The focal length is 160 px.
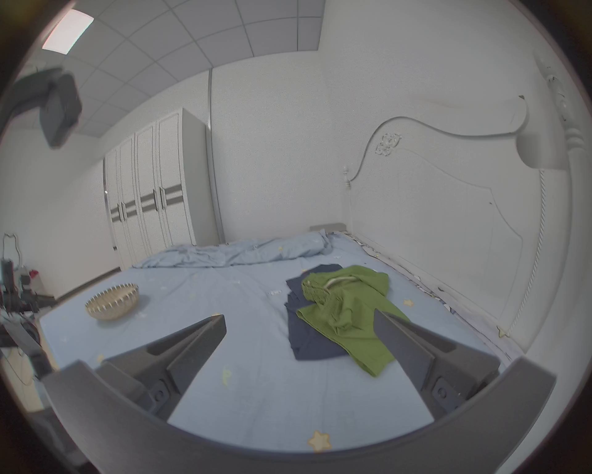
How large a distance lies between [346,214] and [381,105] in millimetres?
1282

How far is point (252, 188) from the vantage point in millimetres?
1872

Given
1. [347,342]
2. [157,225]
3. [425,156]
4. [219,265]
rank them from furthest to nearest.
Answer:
[157,225] → [219,265] → [425,156] → [347,342]

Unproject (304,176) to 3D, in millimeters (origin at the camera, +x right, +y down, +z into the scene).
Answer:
(114, -733, 1837)

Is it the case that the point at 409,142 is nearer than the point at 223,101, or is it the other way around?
the point at 409,142

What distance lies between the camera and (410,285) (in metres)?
0.488

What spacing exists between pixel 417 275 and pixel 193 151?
2165 millimetres

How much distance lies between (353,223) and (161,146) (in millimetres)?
2085

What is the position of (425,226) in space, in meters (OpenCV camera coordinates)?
(0.457, -0.039, 0.458)

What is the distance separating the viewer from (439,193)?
0.373 m

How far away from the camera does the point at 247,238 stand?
6.559ft

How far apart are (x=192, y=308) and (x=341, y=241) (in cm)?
98.2

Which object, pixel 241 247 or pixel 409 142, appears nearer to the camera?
pixel 409 142

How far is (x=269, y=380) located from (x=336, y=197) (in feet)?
6.221

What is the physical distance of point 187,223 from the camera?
1444 mm

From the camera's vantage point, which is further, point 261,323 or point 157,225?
point 157,225

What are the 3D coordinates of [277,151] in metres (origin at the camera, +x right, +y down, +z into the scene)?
(-0.212, -1.029, 1.772)

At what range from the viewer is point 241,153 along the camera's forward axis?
1.774 m

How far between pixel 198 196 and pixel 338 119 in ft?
5.460

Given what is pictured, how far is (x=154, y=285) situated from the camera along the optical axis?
679 millimetres

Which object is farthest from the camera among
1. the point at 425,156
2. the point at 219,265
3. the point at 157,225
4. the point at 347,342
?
the point at 157,225

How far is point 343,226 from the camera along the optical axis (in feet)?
5.486

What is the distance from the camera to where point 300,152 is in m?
1.773
